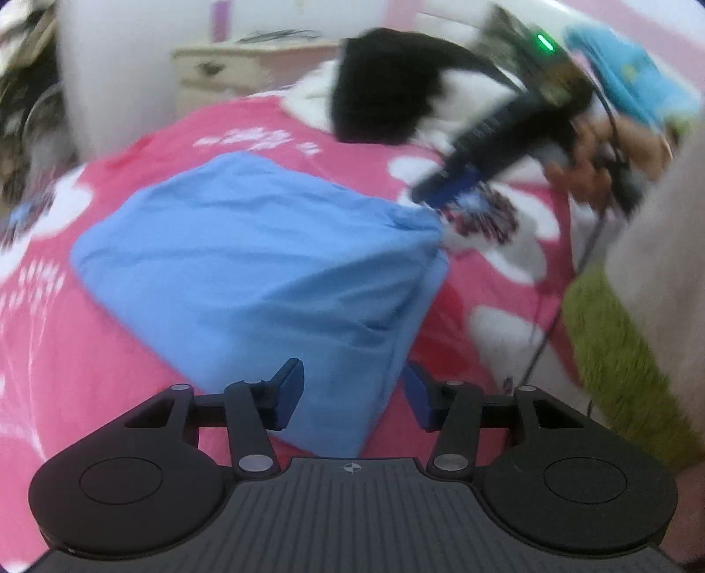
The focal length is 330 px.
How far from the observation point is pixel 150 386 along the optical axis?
0.594ft

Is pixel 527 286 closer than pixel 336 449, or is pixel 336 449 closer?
pixel 336 449

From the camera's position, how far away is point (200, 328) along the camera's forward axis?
0.203 meters

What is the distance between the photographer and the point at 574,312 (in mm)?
161

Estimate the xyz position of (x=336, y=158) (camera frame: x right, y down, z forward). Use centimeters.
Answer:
(-2.6, -16.9, 40.4)

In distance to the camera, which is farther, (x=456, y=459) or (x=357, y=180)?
(x=357, y=180)

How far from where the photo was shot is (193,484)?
0.050 metres

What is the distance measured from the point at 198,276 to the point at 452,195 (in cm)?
21.4

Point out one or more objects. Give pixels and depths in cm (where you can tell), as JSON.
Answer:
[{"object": "green-cuffed sleeve", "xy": [617, 344], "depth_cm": 13.0}, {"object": "pink flowered blanket", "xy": [65, 374]}, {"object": "cream nightstand", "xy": [228, 65], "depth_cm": 79.8}, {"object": "light blue garment", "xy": [260, 265], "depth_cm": 24.6}]

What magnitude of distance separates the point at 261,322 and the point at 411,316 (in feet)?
0.356

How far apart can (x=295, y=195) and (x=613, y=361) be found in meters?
0.291

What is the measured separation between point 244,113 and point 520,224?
0.453 meters

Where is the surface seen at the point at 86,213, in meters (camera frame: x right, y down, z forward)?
(-0.299, -0.083, 0.268)

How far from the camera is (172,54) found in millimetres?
850

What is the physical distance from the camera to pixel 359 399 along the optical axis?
0.624 feet

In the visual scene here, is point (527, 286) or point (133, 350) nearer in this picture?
point (133, 350)

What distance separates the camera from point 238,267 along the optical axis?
242 millimetres

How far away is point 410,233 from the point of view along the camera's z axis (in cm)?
29.9
